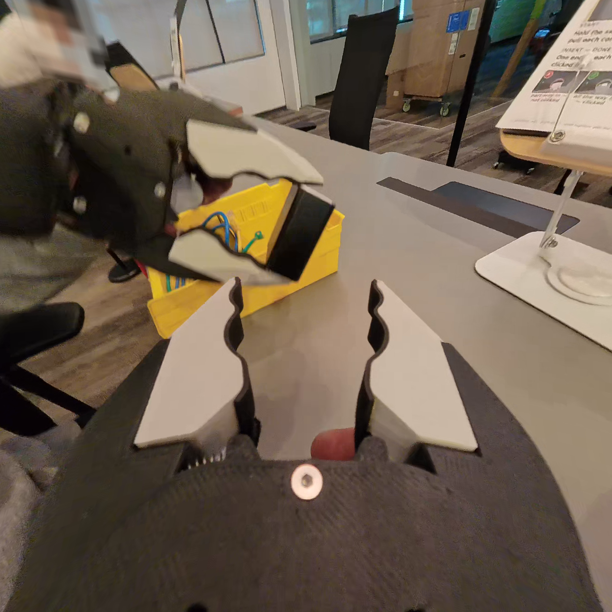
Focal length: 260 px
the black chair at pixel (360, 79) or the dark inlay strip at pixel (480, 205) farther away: The black chair
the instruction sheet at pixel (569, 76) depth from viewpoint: 27.7cm
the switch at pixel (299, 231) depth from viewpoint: 17.8cm
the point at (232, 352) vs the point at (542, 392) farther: The point at (542, 392)
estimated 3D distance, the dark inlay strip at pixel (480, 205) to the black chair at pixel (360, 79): 92.6cm
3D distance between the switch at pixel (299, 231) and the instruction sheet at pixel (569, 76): 36.4cm
